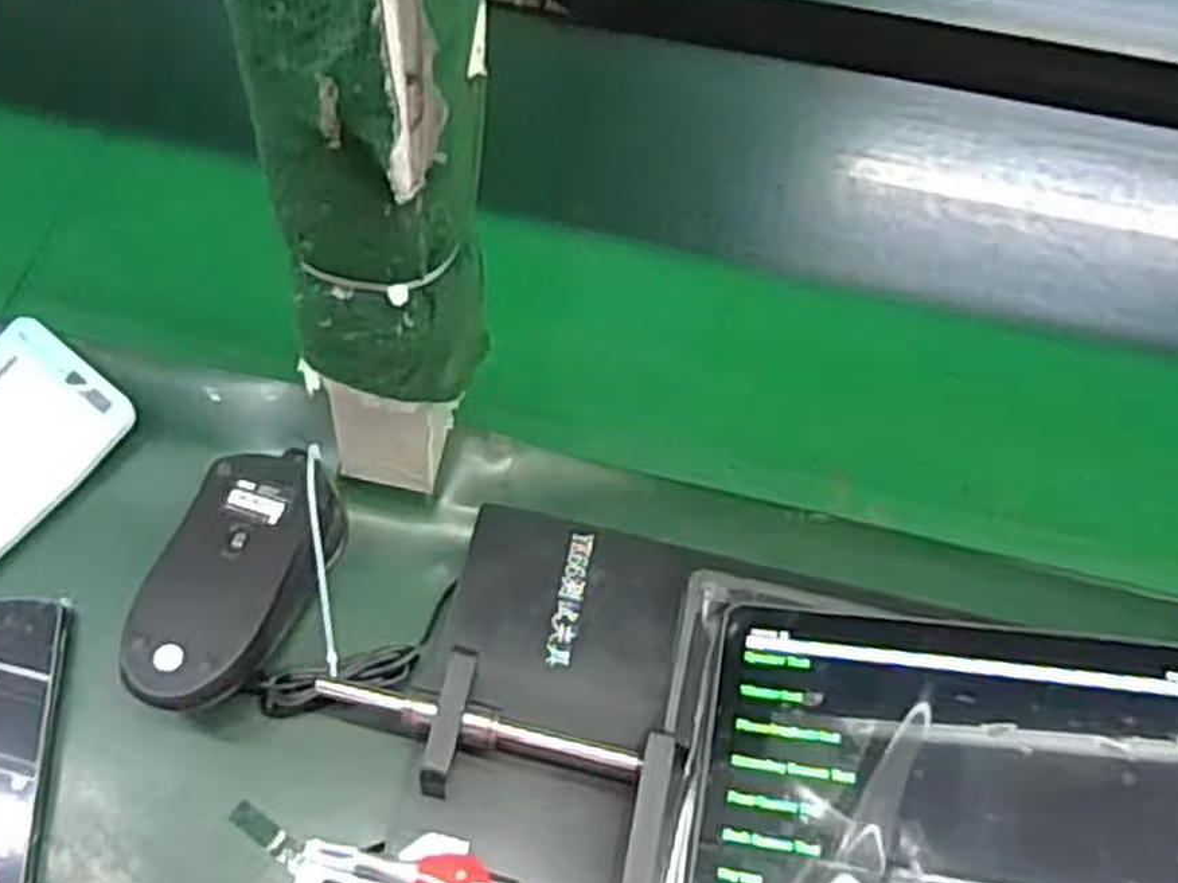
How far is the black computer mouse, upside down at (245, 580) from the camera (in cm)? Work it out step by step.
Endpoints: (311, 447), (157, 709)
True span ≈ 12.3 cm
Span in pixels = √((311 − 157)² + (709 − 447)²) = 304 px
Focal length ≈ 1040 px
Depth = focal length × true span ÷ span in pixels = 1040 × 12.3 ÷ 304 = 42.1 cm
